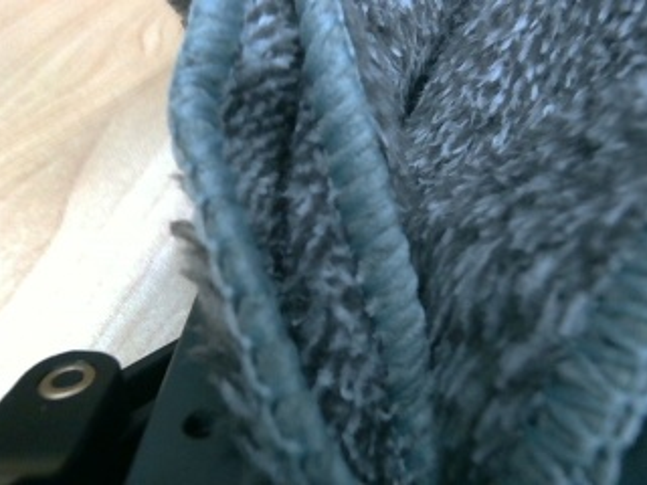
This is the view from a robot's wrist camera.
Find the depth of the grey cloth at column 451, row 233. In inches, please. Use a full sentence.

The z-distance from the camera to the grey cloth at column 451, row 233 is 2.8 inches.

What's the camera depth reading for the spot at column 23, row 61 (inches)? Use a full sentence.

The spot at column 23, row 61 appears at a camera distance of 6.4 inches.

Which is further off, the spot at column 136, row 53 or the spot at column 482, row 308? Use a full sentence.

Given the spot at column 136, row 53 and the spot at column 482, row 308, the farther one from the lens is the spot at column 136, row 53.

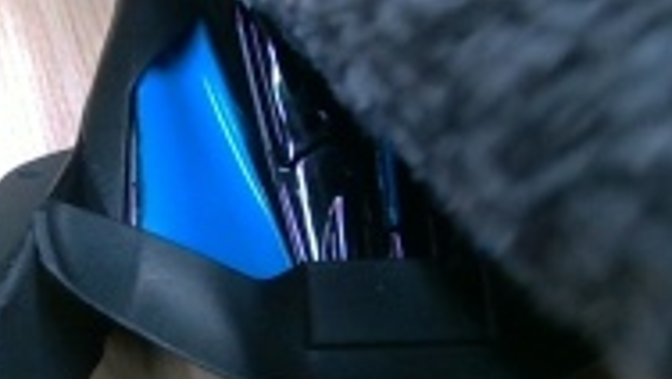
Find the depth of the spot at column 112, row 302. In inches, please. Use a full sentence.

The z-distance from the camera to the spot at column 112, row 302 is 2.6 inches.

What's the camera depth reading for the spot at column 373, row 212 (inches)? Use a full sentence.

The spot at column 373, row 212 appears at a camera distance of 3.1 inches.

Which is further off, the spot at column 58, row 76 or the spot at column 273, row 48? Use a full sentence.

Given the spot at column 58, row 76 and the spot at column 273, row 48, the farther one from the lens is the spot at column 58, row 76.

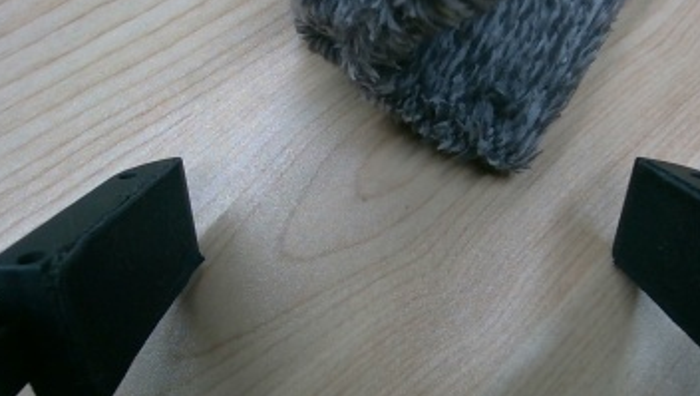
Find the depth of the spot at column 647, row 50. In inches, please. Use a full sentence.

The z-distance from the camera to the spot at column 647, row 50 is 4.4 inches.

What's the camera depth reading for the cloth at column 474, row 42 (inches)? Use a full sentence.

The cloth at column 474, row 42 appears at a camera distance of 3.5 inches.

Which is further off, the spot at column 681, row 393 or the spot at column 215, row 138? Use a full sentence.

Given the spot at column 681, row 393 and the spot at column 215, row 138, the farther one from the lens is the spot at column 215, row 138.

